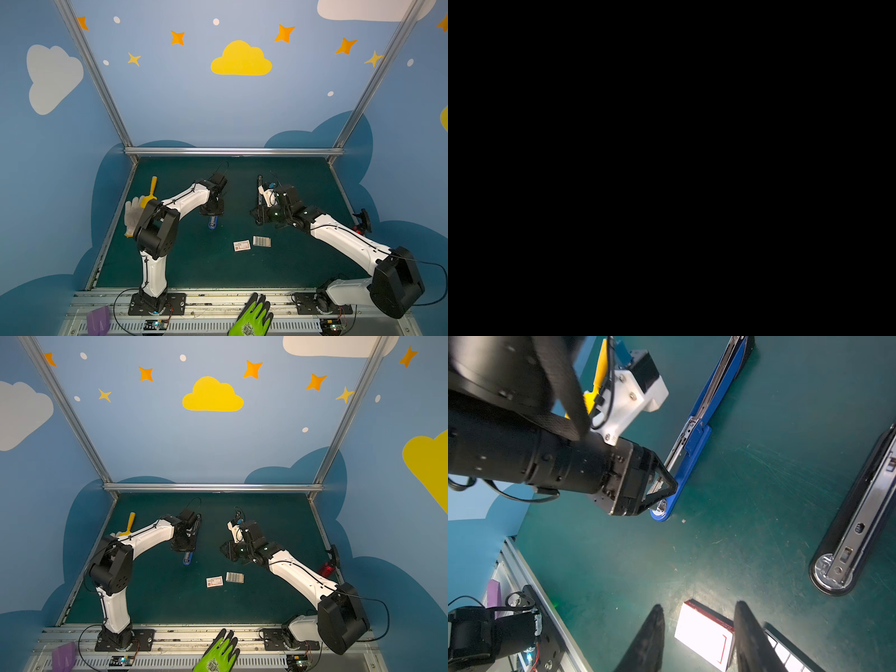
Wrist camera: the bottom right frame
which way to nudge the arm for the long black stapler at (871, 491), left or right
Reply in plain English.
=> With respect to the fingers, the long black stapler at (871, 491) is located on the right.
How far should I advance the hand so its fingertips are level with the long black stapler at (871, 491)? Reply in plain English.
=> The gripper's remaining advance to be level with the long black stapler at (871, 491) is 3.5 inches.
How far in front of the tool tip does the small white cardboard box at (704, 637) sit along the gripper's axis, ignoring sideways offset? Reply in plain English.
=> In the gripper's forward direction, the gap from the tips to the small white cardboard box at (704, 637) measures 2.9 inches.
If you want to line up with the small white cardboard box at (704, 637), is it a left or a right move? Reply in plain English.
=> From the hand's current position, the small white cardboard box at (704, 637) is to the right.
